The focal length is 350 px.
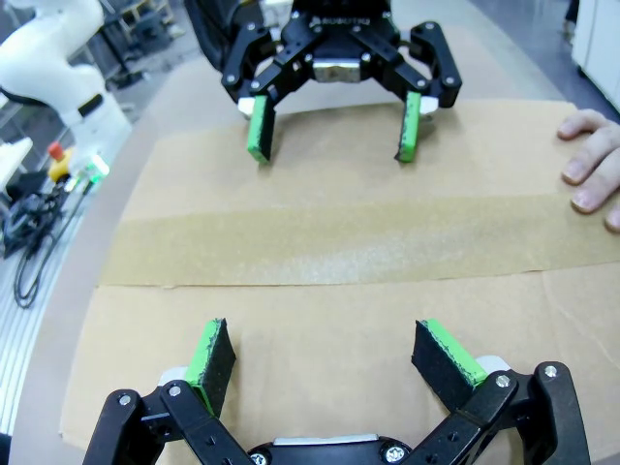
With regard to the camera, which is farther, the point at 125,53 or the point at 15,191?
the point at 125,53

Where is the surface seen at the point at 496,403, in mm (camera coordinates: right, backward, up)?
(47, -74, -42)

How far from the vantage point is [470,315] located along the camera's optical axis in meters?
0.135

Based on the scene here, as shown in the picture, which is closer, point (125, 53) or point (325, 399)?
point (325, 399)

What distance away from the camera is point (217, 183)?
211 millimetres

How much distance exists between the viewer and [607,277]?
0.127m

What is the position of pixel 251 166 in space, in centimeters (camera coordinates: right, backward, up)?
(-3.7, -21.5, 4.5)

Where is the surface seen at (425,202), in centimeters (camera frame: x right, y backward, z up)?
(5.9, -17.4, 1.8)

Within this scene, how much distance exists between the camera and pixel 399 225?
0.556ft

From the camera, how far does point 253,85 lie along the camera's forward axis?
0.206 metres

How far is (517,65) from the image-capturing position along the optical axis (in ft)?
6.483

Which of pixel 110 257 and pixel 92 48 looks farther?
pixel 92 48

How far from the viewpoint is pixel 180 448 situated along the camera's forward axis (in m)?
0.118

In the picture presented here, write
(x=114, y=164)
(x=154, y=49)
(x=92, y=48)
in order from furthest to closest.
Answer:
(x=154, y=49) > (x=92, y=48) > (x=114, y=164)

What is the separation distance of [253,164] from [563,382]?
7.74 inches

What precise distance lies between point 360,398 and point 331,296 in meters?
0.047

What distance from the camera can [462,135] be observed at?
20.0cm

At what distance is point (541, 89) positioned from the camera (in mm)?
1776

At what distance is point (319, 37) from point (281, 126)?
0.067 m

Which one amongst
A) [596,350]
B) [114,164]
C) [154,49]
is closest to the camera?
[596,350]

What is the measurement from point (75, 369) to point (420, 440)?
0.169 meters

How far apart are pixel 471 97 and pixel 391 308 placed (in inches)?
15.07

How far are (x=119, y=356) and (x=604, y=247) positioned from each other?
0.824 ft
